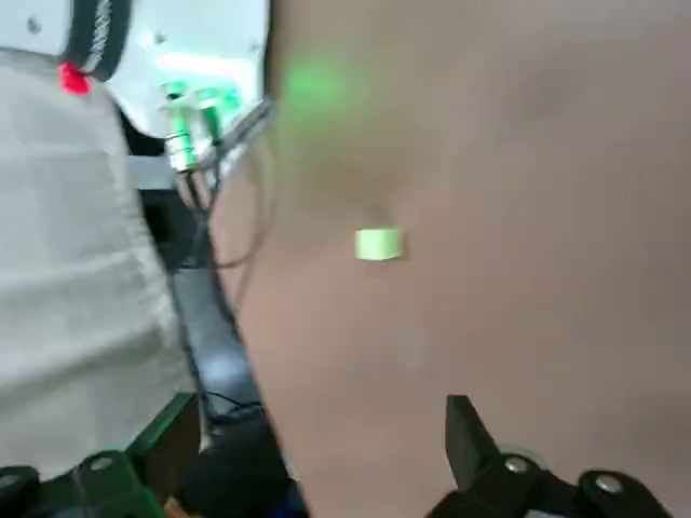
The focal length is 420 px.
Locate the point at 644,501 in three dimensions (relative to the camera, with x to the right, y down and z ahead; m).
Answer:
(0.059, 0.047, 0.083)

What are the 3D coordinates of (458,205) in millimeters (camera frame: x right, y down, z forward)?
(72, -38, 271)

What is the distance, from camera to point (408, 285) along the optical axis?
312mm

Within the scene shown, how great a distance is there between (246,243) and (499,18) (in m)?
0.321

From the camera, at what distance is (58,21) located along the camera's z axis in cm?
29.3

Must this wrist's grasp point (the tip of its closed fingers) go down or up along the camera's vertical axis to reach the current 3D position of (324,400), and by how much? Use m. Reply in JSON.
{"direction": "down", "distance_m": 0.082}

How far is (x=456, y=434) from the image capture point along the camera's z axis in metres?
0.122

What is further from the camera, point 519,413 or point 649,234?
point 519,413

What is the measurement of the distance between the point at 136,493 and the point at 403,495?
318 millimetres

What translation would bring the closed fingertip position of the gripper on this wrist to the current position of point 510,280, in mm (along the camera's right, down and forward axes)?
(107, -41, 98)

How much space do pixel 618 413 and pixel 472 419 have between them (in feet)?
0.500

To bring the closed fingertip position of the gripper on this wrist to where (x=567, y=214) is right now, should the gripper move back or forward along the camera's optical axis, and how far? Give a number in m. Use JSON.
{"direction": "forward", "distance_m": 0.066}

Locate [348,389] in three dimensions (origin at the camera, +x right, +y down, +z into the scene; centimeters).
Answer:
(0.1, 11.3, 38.1)

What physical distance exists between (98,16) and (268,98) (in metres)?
0.141

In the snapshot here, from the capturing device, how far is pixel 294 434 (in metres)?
0.453

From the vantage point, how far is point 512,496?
84mm

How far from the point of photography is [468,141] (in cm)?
25.8

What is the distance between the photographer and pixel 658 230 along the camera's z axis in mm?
194

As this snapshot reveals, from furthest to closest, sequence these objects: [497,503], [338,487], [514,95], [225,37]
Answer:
[338,487], [225,37], [514,95], [497,503]

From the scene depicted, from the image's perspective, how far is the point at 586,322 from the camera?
22.4cm

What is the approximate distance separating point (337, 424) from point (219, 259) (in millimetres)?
256

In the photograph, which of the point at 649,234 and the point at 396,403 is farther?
the point at 396,403

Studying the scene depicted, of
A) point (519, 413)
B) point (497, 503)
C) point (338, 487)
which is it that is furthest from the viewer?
point (338, 487)

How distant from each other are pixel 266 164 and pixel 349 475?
12.17 inches

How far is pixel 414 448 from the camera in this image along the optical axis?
0.331 m

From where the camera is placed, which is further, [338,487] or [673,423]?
[338,487]

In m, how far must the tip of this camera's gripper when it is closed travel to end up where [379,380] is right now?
0.202
